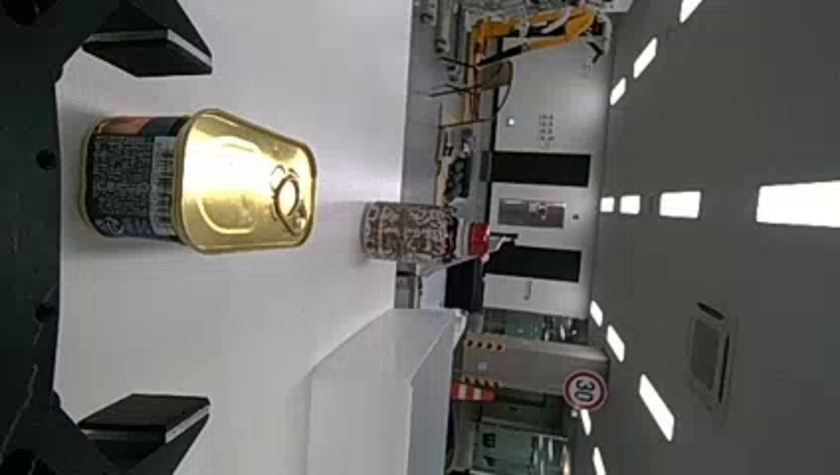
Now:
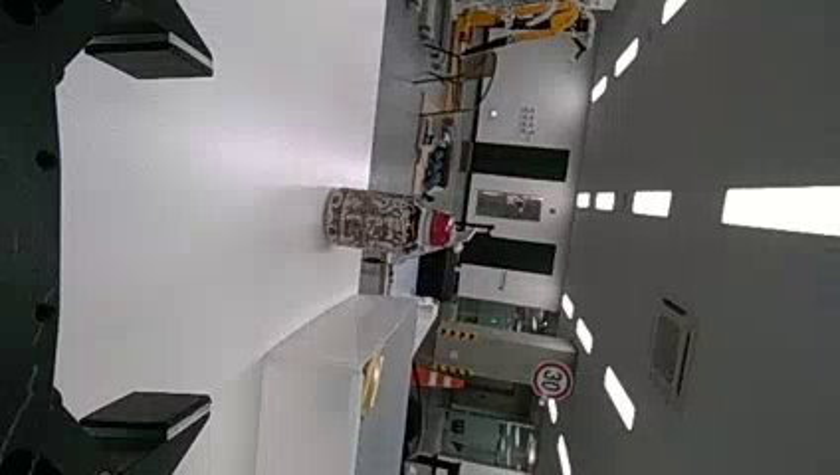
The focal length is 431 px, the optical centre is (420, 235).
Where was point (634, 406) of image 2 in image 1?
[673, 415]
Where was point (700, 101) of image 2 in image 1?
[725, 98]
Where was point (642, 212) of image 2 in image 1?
[670, 214]
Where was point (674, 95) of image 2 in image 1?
[697, 94]
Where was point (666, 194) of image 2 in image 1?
[695, 195]
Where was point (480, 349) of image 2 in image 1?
[509, 360]
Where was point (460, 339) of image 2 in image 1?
[488, 350]
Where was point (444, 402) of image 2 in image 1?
[474, 415]
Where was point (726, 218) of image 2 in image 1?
[760, 217]
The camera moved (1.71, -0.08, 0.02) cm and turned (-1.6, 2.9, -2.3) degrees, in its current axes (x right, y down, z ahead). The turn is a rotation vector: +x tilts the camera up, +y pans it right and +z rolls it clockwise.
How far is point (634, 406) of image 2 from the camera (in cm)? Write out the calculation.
Same point in image 1: (673, 415)
Lens distortion: small
Corrected for the turn = (673, 415) rotated by (1.6, -2.9, 2.3) degrees = (635, 406)
Disparity in x = 635 - 634 = 1 px, too small to triangulate
Estimated depth: about 483.5 cm
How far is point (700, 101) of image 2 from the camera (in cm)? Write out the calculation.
Same point in image 1: (725, 98)
Lens distortion: small
Corrected for the turn = (725, 98) rotated by (1.6, -2.9, 2.3) degrees = (701, 101)
Disparity in x = 701 - 700 = 1 px, too small to triangulate
Estimated depth: about 424.6 cm
